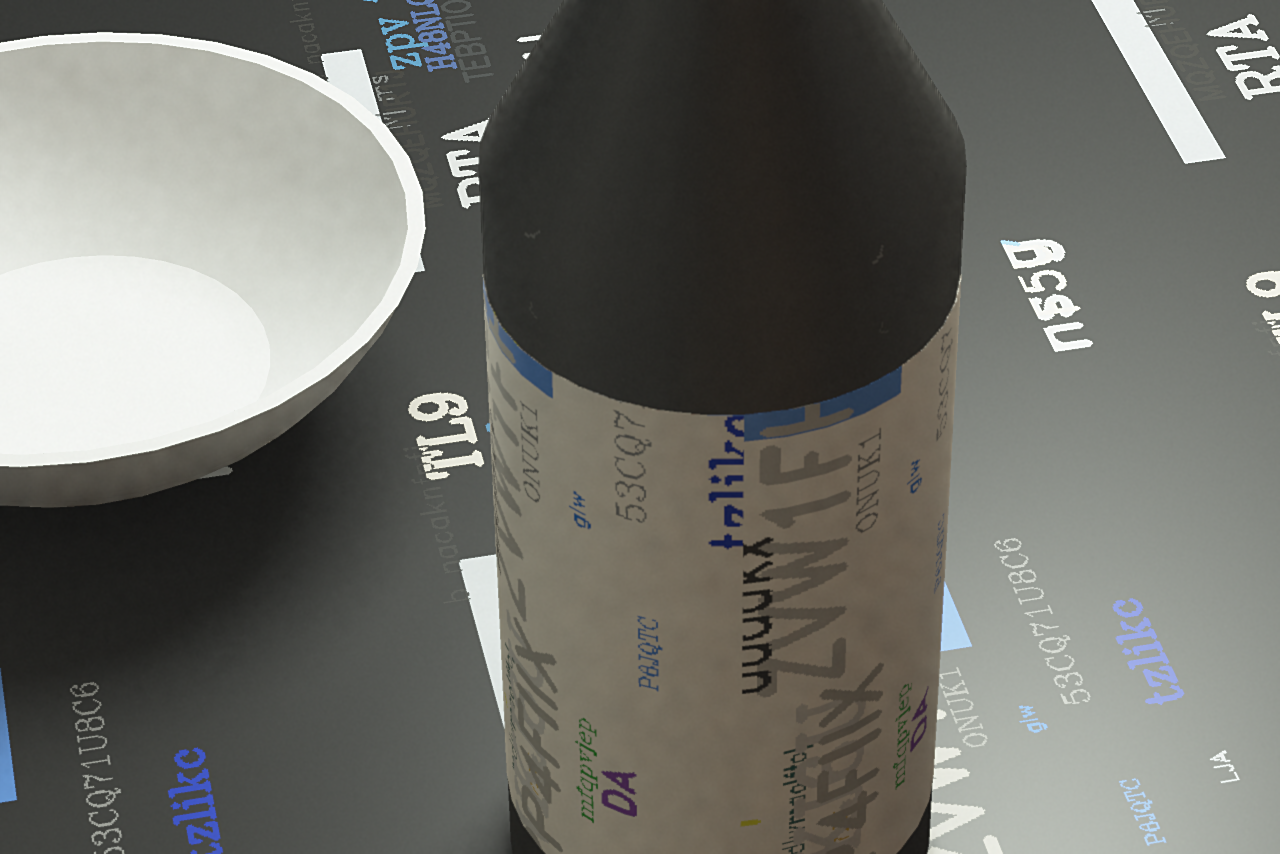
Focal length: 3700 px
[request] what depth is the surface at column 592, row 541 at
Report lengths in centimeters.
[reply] 50.1 cm
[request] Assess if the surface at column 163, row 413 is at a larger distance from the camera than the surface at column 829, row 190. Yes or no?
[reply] yes
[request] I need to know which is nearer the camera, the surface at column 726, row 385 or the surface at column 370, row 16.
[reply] the surface at column 726, row 385
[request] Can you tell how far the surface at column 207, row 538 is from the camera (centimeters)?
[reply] 63.0 cm
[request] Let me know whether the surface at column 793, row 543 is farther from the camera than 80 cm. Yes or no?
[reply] no
